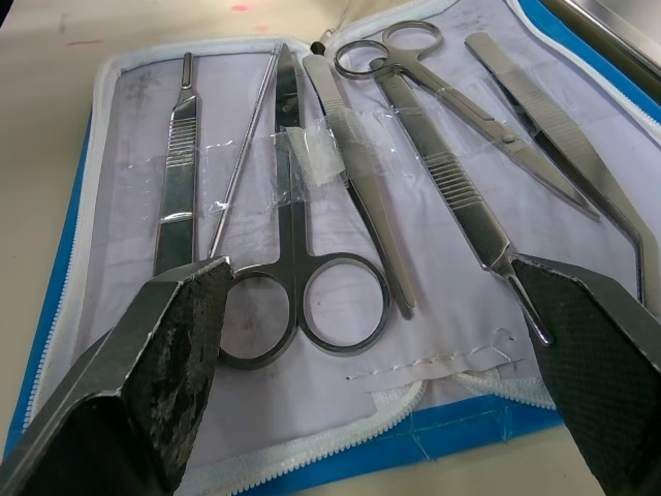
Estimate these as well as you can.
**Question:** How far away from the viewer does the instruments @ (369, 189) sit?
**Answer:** 11.7 cm.

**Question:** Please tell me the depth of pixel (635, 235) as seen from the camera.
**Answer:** 10.1 cm.

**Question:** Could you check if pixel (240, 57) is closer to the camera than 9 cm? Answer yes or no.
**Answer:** No.

